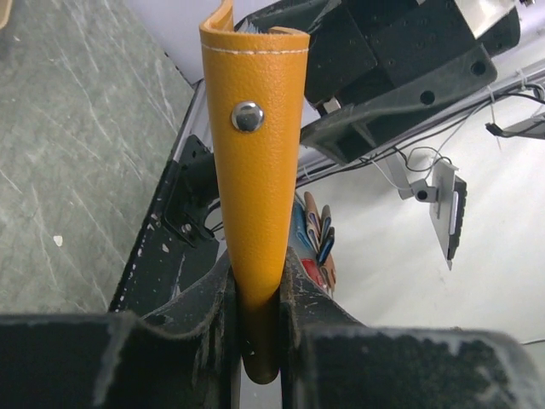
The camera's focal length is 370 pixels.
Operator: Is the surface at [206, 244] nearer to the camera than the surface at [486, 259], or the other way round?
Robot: The surface at [206, 244]
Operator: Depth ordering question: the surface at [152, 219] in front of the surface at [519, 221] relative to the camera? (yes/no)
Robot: Yes
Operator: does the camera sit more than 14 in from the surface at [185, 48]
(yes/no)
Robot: Yes
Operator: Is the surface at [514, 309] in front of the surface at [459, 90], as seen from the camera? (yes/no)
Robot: No
